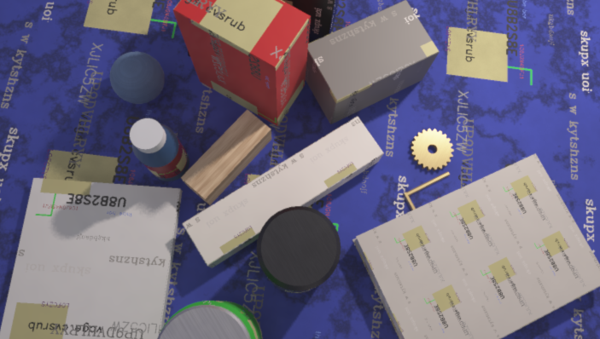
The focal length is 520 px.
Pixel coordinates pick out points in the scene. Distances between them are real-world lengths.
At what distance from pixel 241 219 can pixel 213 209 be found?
0.031 m

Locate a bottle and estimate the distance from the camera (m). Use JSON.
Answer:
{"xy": [159, 149], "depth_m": 0.496}

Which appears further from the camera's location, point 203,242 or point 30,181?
point 30,181

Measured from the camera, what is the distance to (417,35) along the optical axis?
1.810 ft

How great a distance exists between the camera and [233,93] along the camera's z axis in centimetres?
57.9

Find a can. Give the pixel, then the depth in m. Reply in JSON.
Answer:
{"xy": [298, 249], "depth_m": 0.457}

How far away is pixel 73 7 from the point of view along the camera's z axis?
24.79 inches

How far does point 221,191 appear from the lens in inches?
22.58

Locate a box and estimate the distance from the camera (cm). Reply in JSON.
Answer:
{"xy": [245, 42], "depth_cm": 45.5}

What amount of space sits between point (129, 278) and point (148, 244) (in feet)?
0.125

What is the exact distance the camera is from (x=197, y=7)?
18.18 inches

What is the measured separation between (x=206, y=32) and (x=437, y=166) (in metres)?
0.292

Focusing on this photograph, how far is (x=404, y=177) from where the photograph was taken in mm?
590

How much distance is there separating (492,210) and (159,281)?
14.04 inches

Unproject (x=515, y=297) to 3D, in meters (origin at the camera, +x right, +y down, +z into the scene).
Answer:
(0.221, 0.132, 0.531)

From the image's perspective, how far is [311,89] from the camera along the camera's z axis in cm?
61.1

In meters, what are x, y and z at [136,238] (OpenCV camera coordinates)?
(-0.169, 0.071, 0.553)

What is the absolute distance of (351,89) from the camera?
1.753ft
